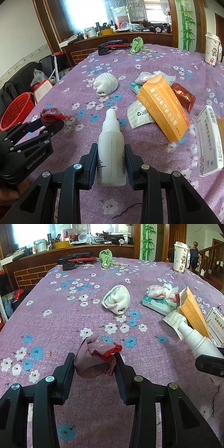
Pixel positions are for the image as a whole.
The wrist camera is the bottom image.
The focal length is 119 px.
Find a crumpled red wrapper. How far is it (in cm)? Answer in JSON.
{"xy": [94, 359], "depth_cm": 8.9}
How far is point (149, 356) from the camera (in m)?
0.163
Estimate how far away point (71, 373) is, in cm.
9.2
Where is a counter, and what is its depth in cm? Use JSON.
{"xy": [60, 312], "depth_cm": 25.2}
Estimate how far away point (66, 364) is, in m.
0.096
